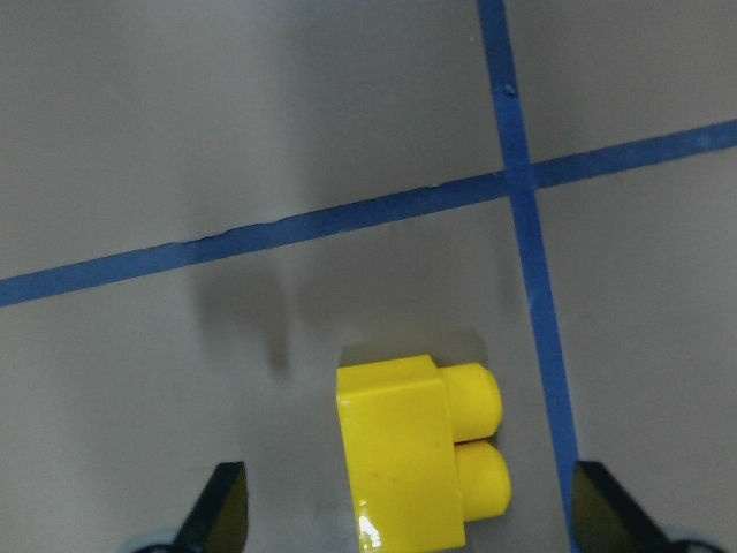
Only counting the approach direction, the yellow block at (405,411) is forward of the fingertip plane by 25 millimeters.
